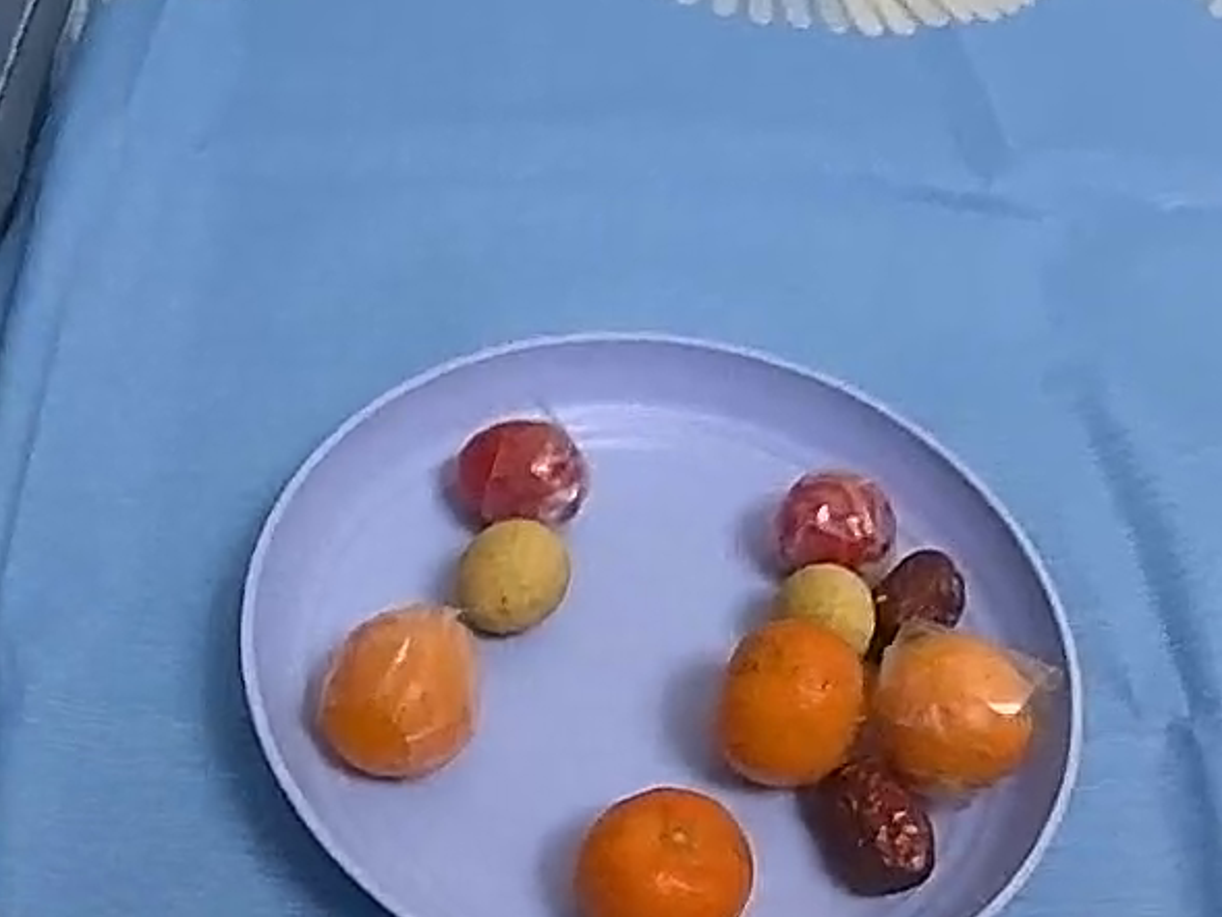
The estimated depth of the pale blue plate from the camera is 0.416 m.
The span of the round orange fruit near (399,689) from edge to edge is 0.036 m.
